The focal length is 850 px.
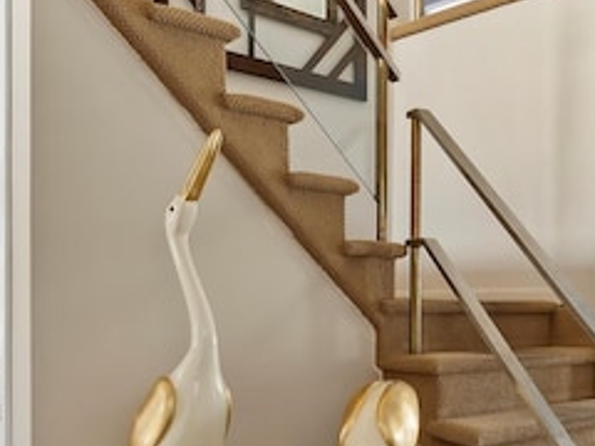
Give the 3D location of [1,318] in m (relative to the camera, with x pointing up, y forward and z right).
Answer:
(-0.27, 2.47, -0.79)

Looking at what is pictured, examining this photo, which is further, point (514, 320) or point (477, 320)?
point (514, 320)

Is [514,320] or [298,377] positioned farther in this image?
[514,320]

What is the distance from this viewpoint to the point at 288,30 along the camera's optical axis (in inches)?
109

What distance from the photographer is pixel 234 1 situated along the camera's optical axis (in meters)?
2.66

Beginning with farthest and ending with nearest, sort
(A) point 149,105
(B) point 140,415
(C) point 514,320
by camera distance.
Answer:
(C) point 514,320 → (A) point 149,105 → (B) point 140,415

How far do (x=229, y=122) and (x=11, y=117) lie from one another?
60cm

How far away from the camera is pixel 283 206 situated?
9.13 feet

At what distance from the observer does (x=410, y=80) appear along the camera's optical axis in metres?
4.47

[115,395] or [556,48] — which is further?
[556,48]

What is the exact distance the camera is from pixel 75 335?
7.83 feet

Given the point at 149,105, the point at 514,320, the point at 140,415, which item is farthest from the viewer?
the point at 514,320

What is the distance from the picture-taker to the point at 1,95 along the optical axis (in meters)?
2.53

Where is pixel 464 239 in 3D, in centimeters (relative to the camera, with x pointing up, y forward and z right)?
(-8, 410, 82)

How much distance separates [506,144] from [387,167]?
3.75 feet

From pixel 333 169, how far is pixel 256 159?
0.32 meters

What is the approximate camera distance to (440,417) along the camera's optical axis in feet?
8.85

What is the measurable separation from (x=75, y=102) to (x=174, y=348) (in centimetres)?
73

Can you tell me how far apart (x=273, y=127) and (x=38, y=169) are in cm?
75

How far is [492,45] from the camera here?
4054mm

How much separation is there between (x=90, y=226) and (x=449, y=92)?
7.61 ft

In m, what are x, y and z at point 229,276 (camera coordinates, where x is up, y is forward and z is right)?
(-0.17, 2.69, -0.20)

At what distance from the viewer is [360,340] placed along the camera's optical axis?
2.99 metres
